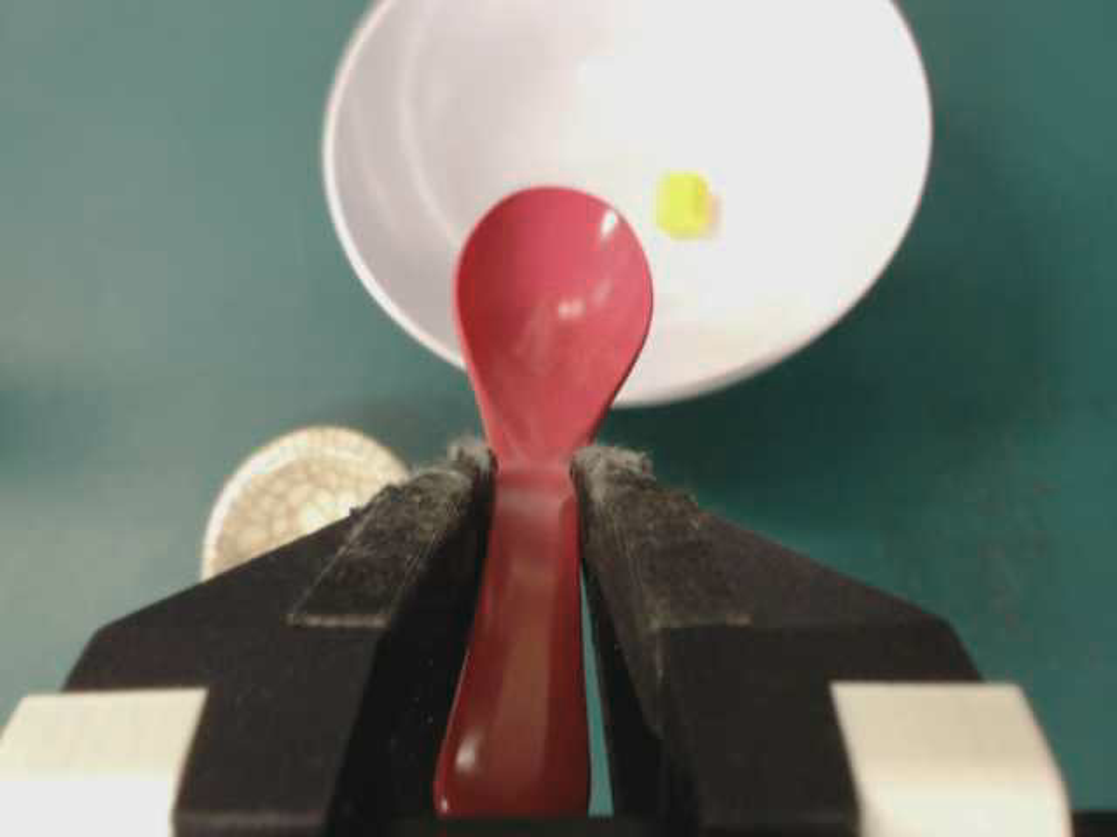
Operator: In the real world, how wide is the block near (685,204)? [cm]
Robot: 1.8 centimetres.
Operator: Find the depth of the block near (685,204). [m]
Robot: 0.340 metres.
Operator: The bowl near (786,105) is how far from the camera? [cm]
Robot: 33.7 centimetres.
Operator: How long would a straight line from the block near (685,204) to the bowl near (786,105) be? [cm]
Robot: 4.2 centimetres.
